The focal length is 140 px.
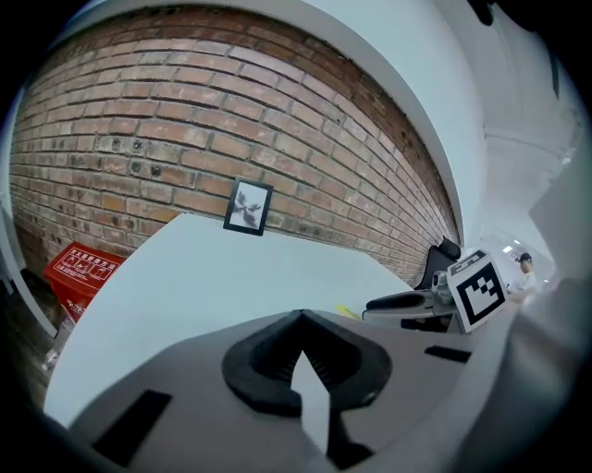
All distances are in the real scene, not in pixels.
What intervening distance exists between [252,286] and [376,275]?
0.427m

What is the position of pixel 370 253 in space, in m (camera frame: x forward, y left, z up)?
(0.707, -0.399, -0.087)

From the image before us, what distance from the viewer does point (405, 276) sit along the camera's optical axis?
3.502 ft

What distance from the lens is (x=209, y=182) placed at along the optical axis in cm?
33.9

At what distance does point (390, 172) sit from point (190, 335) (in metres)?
0.799

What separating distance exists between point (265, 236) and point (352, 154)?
42.4 centimetres

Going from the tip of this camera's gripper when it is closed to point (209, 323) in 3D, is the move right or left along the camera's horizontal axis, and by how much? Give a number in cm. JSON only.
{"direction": "left", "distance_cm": 11.0}

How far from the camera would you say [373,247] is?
0.695 meters

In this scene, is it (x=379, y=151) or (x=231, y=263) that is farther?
(x=379, y=151)

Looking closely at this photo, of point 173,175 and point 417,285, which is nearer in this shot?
point 173,175

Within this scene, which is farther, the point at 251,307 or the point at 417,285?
the point at 417,285

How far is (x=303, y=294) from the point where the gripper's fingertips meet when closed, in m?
0.149

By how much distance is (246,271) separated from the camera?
24.5 cm

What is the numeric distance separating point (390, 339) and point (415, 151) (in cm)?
90.8

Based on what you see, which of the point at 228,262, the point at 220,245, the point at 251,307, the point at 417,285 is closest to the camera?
the point at 251,307

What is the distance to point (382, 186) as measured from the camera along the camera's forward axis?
54.9 centimetres

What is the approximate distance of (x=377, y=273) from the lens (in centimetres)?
47.7

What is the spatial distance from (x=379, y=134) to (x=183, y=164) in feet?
2.285

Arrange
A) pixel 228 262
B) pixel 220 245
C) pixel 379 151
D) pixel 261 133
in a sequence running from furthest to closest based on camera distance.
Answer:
pixel 379 151
pixel 261 133
pixel 220 245
pixel 228 262

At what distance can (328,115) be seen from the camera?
35.9cm

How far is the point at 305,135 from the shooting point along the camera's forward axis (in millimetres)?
370

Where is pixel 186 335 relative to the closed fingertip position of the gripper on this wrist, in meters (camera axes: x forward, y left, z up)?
(-0.004, 0.125, -0.051)

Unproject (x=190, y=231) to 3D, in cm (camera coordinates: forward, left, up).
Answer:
(27.5, 24.7, 1.5)

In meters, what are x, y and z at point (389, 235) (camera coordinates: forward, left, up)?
(0.710, -0.528, 0.015)

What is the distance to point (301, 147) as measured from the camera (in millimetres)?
383

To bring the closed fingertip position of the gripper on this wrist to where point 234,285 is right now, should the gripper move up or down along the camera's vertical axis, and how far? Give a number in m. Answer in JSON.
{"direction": "down", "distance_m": 0.022}

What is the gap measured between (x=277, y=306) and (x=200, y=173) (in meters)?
0.389
